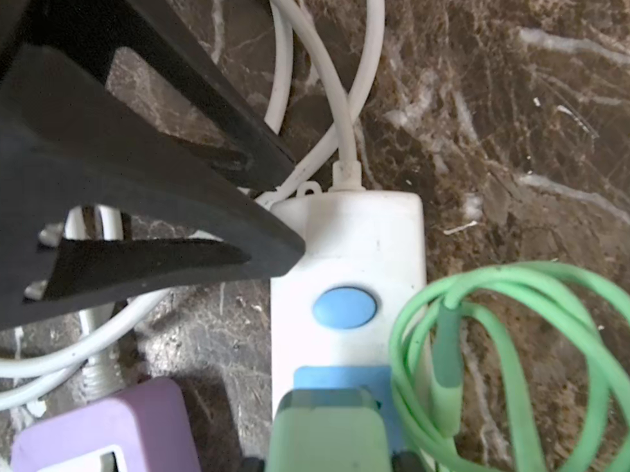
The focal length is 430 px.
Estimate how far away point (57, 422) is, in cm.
14.7
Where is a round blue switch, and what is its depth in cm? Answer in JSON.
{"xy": [345, 309], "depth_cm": 13.5}
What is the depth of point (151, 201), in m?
0.09
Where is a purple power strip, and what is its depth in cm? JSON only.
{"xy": [135, 424], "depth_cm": 14.3}
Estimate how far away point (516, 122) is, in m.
0.16
